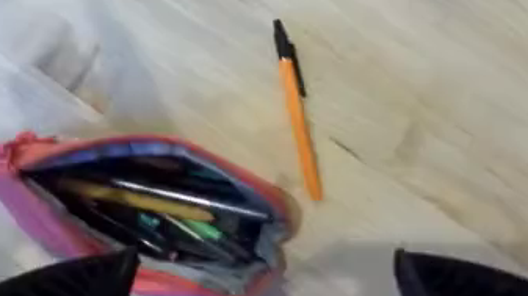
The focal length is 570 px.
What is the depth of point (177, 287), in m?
0.374
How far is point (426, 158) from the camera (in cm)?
44.0
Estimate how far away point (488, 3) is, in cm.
44.4
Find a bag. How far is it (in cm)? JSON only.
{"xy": [94, 194], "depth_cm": 41.1}
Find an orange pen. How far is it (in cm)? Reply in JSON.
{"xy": [293, 85], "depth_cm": 44.6}
